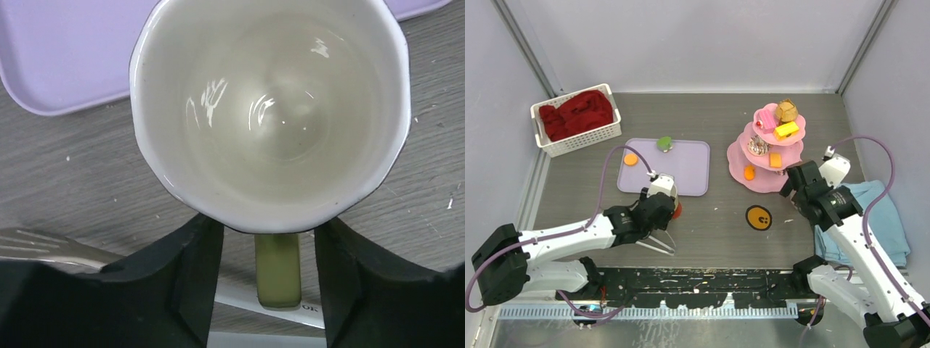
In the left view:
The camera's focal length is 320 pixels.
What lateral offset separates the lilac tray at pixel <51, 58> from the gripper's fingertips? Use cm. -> 15.0 centimetres left, more or less.
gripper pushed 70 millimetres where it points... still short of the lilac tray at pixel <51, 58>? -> yep
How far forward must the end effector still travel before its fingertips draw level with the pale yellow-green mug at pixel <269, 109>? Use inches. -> 1.2 inches in the pointing direction.
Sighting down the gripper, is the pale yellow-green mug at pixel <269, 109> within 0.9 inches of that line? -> nope
